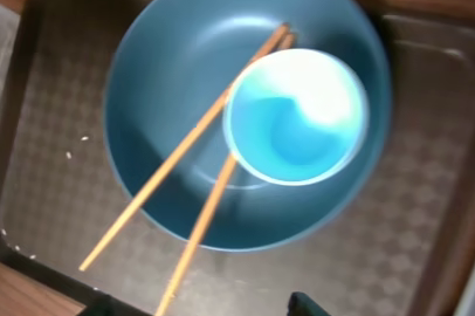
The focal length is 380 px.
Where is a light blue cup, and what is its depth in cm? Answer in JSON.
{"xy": [296, 108], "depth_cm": 29.2}
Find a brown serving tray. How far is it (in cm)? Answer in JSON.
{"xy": [372, 263], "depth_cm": 28.1}
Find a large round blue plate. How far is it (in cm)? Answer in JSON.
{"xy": [194, 36], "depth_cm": 31.2}
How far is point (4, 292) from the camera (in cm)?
40.0
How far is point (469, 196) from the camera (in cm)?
25.7
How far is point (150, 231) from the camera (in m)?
0.34
